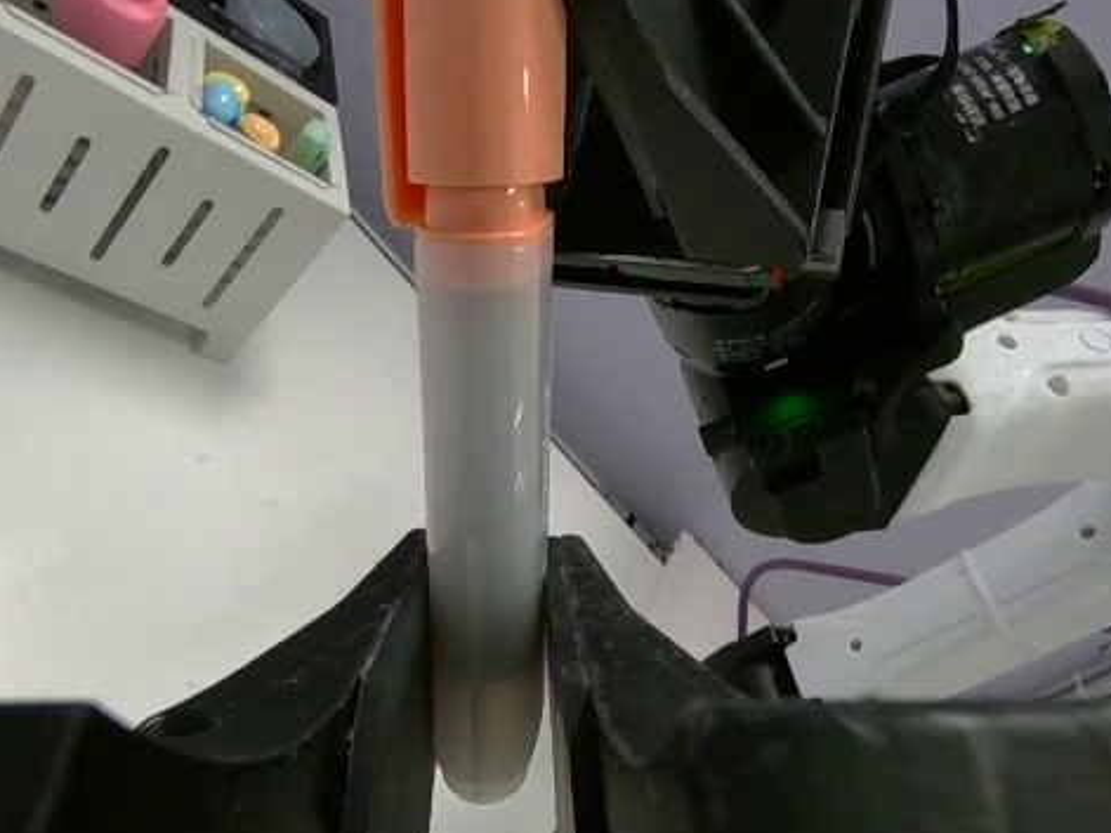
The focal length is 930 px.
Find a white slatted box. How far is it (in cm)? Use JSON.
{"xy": [86, 164], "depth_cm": 43.0}
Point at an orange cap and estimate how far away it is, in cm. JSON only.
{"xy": [468, 20], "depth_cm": 9.3}
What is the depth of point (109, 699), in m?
0.375
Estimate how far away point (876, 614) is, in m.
0.467
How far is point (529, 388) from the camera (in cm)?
11.3
